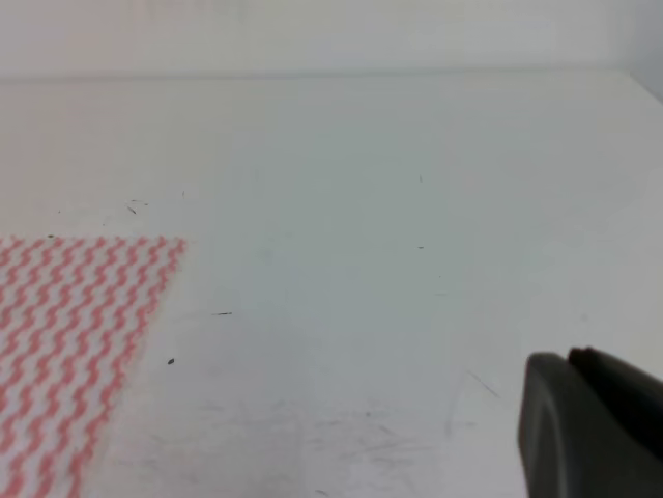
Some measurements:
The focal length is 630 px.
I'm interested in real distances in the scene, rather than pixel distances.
### Calculate the distance from the spot at column 388, row 405 to the spot at column 80, row 245.
0.244 m

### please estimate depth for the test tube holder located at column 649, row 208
The camera can't see the test tube holder from here.

### Estimate how far from the lens the spot at column 399, row 397 is.
0.301 m

